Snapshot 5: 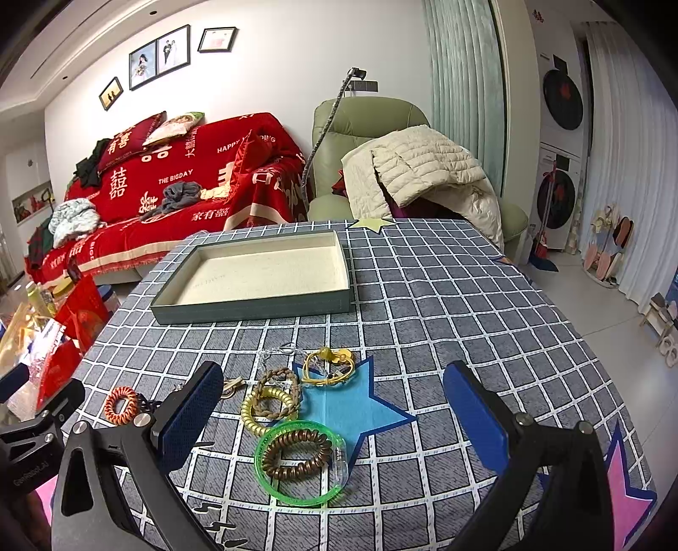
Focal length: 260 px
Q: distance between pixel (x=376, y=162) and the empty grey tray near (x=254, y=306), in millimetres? Close to 723 millimeters.
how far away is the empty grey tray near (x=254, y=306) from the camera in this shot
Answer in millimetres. The camera is 321 millimeters from the empty grey tray near (x=254, y=306).
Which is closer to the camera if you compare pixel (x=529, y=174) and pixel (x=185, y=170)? That would be pixel (x=529, y=174).
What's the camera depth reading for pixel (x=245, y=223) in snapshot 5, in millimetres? 1072 millimeters or so.
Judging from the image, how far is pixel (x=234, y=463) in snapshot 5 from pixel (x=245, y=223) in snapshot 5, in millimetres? Roughly 1040 millimeters in a straight line.
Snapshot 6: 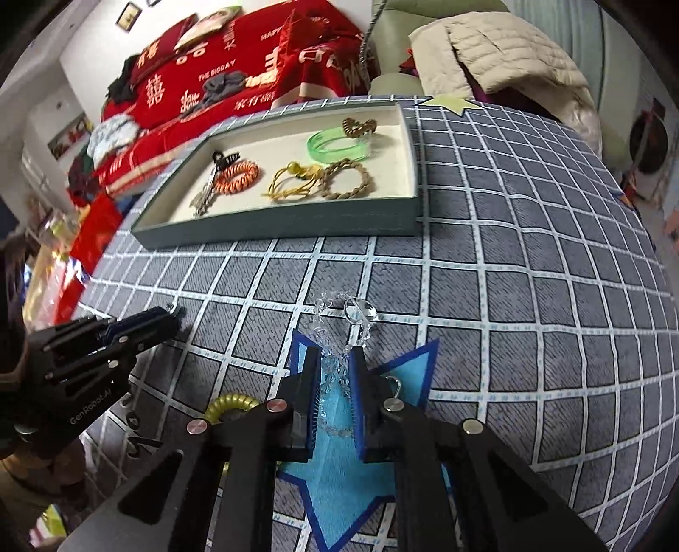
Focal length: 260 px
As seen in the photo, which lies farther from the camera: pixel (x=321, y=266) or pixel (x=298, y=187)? pixel (x=298, y=187)
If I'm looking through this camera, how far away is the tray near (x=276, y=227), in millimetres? 195 millimeters or so.
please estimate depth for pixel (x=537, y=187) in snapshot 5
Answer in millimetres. That's 1263 millimeters.
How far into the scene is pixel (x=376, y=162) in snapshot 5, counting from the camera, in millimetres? The camera is 817 millimeters from pixel (x=376, y=162) in snapshot 5.
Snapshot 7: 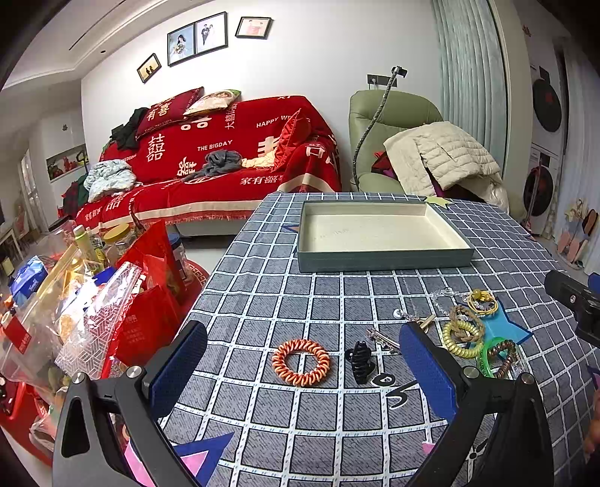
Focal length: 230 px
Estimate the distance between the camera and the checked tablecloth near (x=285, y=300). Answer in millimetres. The camera is 291 millimeters from the checked tablecloth near (x=285, y=300).
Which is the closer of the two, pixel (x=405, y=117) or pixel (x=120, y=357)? Going with pixel (x=120, y=357).
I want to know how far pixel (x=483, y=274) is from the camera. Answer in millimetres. Looks like 298 millimeters.
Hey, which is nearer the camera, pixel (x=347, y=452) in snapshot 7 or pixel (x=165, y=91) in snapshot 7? Pixel (x=347, y=452) in snapshot 7.
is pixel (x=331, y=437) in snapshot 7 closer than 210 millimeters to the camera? Yes.
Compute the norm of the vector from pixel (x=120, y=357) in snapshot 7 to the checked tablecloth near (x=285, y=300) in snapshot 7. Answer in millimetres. About 340 millimeters apart.
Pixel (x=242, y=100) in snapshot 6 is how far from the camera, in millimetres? Estimated at 884 millimeters.
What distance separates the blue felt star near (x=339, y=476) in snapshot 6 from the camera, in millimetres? It's about 110 millimeters away.
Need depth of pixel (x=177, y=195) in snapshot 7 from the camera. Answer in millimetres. Depth: 1241 millimeters.
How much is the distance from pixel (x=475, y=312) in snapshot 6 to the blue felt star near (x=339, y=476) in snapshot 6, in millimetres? 122 millimeters or so.
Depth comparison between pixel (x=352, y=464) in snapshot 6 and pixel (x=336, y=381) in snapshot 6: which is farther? pixel (x=336, y=381) in snapshot 6
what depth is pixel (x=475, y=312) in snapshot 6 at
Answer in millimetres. The camera is 142 millimeters from pixel (x=475, y=312) in snapshot 6.
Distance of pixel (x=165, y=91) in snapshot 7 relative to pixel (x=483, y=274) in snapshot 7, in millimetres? The distance is about 2689 millimeters.
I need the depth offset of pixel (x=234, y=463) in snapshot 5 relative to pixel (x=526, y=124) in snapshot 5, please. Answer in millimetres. I'd say -728 millimeters.
